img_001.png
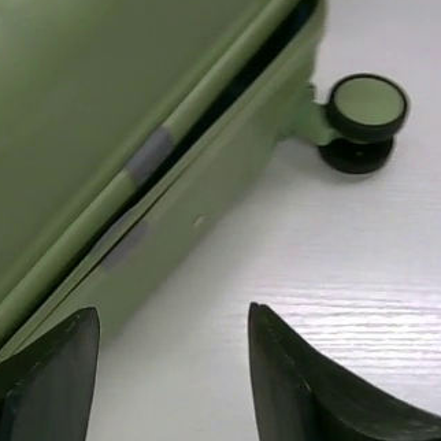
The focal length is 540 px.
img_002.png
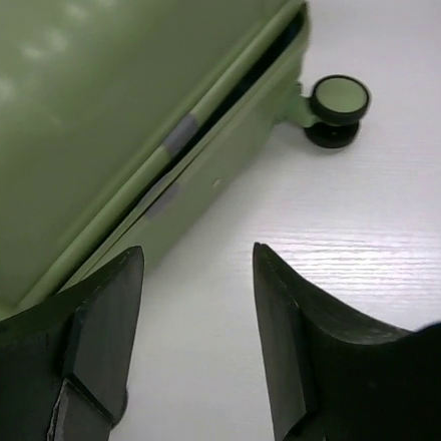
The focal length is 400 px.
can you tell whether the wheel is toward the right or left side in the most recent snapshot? Right.
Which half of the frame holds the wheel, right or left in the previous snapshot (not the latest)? Right.
